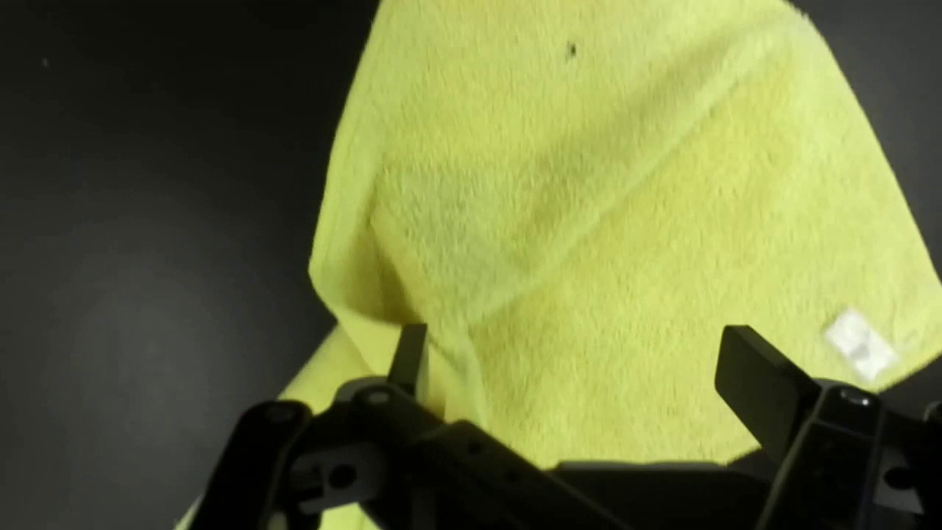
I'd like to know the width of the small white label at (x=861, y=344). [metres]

I'd estimate 0.019 m.

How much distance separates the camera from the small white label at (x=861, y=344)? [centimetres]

Depth: 25.2 cm.

